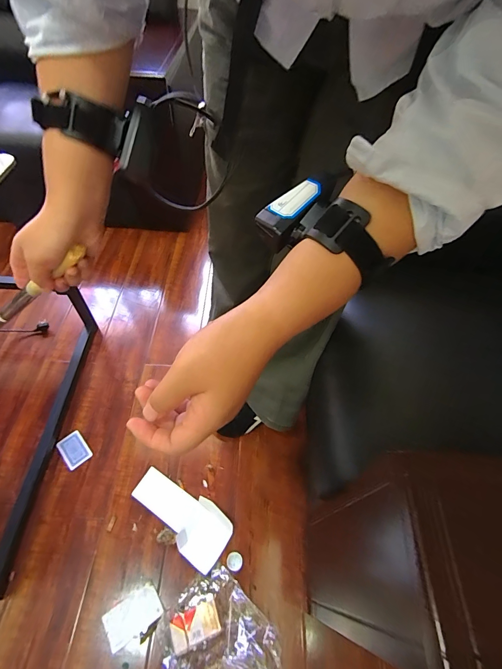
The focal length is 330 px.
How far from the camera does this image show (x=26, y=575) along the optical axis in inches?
25.68

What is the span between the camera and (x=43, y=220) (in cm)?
32.0

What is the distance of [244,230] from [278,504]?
1.949 ft

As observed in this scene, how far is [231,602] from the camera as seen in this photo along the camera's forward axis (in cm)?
62.6

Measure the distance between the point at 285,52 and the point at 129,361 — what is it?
791 mm

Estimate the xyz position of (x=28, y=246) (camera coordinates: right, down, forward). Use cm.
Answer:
(-22.0, -8.7, 32.4)

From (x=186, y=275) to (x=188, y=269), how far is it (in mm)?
29

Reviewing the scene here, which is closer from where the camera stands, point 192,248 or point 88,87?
point 88,87

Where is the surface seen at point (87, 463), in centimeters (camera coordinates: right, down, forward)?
(-38.6, 30.4, 77.2)

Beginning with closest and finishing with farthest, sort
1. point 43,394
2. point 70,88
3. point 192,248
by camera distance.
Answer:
1. point 70,88
2. point 43,394
3. point 192,248

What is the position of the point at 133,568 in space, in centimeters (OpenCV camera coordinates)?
(-24.0, 47.6, 66.7)

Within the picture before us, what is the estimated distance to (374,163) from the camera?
0.196 metres

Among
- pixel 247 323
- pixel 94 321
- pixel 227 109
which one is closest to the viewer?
pixel 247 323

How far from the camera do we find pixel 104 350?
3.154ft

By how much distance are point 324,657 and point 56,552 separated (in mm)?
562

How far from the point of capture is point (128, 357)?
93.9cm

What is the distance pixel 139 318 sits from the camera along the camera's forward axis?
1028 millimetres

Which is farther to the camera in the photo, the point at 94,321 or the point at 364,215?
the point at 94,321

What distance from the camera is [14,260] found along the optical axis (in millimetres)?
371

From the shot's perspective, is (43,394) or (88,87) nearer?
(88,87)

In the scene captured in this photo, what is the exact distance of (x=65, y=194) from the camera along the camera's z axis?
0.314 m

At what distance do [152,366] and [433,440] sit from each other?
726mm
